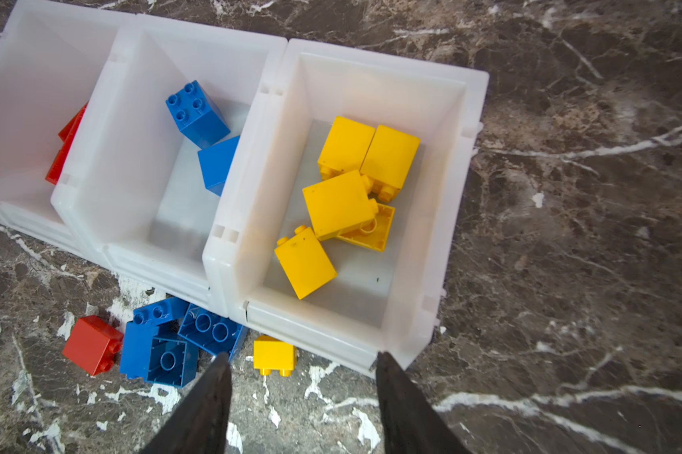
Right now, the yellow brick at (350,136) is 15.5 cm from the gripper tips.
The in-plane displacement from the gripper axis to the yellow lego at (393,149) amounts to 6.8 cm to the right and 3.9 cm up.
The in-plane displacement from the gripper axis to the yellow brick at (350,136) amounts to 3.9 cm to the right and 4.5 cm up.
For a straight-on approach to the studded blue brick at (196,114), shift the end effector 8.3 cm to the left and 5.7 cm up.
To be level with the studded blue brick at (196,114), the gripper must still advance 16.9 cm.
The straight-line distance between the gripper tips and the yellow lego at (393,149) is 15.3 cm.
